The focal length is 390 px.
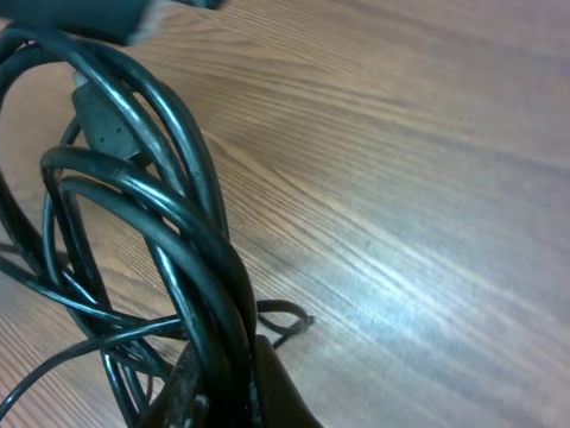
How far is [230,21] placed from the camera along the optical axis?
0.453 m

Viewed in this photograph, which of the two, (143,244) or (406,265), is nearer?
(406,265)

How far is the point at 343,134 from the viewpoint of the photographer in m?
0.383

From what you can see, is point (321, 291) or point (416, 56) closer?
point (321, 291)

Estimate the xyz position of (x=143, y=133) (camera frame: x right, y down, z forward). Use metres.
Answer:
(-0.032, -0.018, 0.083)

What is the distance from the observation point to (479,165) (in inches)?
13.96

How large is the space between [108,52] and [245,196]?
0.955ft

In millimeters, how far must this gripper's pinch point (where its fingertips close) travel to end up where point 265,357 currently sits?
18

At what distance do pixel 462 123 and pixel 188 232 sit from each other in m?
0.351

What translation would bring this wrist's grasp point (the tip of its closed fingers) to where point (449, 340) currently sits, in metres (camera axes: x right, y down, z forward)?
(0.138, 0.065, 0.221)

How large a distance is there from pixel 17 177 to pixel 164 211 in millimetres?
464

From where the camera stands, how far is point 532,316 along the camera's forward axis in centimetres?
31.3

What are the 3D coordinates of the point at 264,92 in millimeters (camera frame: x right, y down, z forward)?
(-23, -131, 413)

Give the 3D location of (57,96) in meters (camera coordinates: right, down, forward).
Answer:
(-0.291, -0.150, 0.462)

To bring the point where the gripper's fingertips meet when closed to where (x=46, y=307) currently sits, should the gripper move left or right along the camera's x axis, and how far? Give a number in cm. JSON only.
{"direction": "left", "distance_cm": 23.7}

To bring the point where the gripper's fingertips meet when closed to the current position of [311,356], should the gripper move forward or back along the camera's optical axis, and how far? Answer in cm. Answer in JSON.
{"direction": "forward", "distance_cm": 23.2}

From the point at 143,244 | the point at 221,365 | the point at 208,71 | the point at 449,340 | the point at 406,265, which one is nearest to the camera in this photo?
the point at 221,365

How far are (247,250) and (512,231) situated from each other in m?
0.223

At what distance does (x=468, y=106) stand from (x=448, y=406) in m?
0.258

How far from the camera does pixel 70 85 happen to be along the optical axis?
465 millimetres

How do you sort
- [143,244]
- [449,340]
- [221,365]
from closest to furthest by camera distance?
[221,365]
[449,340]
[143,244]

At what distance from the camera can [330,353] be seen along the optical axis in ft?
1.064

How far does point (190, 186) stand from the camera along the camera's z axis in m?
0.088

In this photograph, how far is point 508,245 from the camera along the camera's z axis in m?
0.331

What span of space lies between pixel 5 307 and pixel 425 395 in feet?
1.366

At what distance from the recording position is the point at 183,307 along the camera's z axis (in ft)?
0.266

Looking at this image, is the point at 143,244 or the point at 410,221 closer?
the point at 410,221
